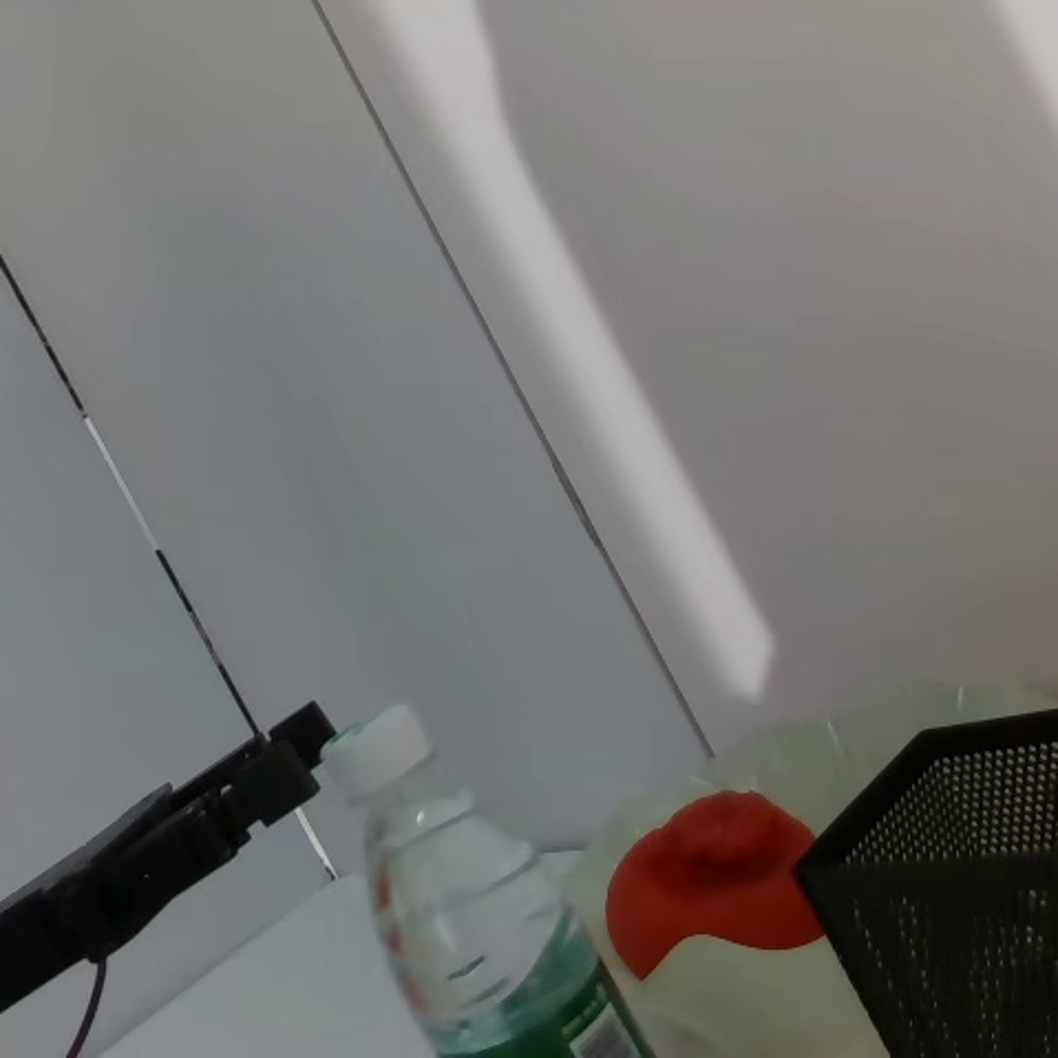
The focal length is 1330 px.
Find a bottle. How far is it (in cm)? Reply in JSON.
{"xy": [498, 970], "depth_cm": 39.4}
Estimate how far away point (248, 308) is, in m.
0.796
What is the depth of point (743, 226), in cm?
55.3
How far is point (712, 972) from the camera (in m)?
0.447
